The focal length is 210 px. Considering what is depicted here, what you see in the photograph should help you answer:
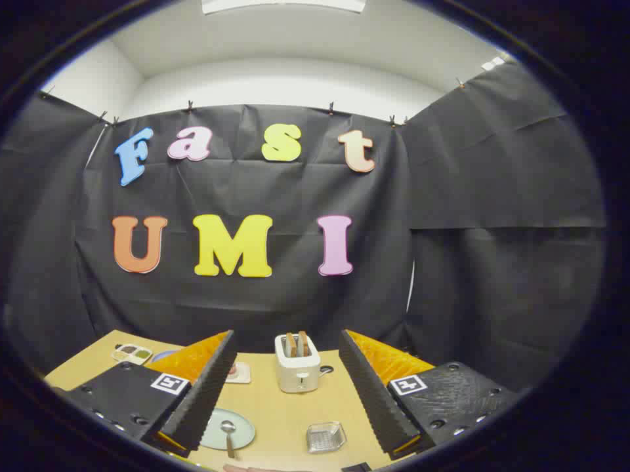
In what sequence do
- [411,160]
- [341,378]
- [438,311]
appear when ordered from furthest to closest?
1. [411,160]
2. [438,311]
3. [341,378]

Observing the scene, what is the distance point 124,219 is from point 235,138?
0.74 meters

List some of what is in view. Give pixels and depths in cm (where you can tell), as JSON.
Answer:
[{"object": "tan counter", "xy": [286, 410]}, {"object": "cream toaster", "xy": [296, 371], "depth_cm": 46.4}, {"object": "pale green round plate", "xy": [231, 429]}, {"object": "low coaster", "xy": [240, 372], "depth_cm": 56.3}, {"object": "clear wire cutlery holder", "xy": [325, 436]}]

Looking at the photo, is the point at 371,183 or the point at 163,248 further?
the point at 371,183

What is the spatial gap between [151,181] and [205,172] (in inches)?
11.87

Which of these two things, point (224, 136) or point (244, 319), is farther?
point (224, 136)

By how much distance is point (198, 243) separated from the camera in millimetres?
825

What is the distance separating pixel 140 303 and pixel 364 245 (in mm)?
1144

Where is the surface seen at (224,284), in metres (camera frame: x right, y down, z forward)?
(-0.388, 0.243, 0.831)

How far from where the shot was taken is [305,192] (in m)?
0.96

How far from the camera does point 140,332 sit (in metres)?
0.66

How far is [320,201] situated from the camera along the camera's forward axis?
97.3 centimetres

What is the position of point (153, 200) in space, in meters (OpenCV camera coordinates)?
(-0.758, -0.201, 0.778)

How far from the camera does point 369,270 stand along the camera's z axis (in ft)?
3.20

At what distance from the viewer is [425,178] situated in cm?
90.1

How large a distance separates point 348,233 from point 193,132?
1015 mm

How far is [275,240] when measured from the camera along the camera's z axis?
2.978ft

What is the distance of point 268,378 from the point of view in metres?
0.56
